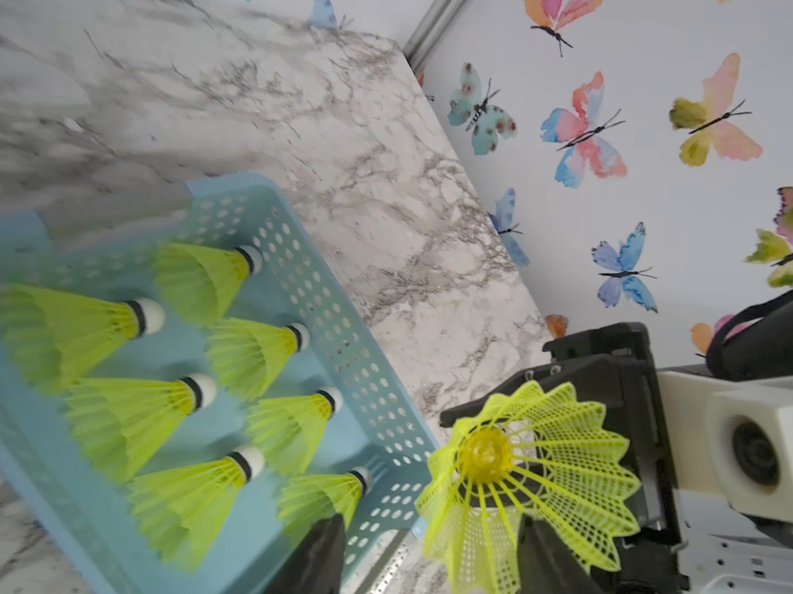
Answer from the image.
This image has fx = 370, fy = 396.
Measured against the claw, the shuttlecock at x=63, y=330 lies left.
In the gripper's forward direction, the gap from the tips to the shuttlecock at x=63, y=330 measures 13.5 cm.
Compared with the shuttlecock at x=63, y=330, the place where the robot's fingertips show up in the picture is lower.
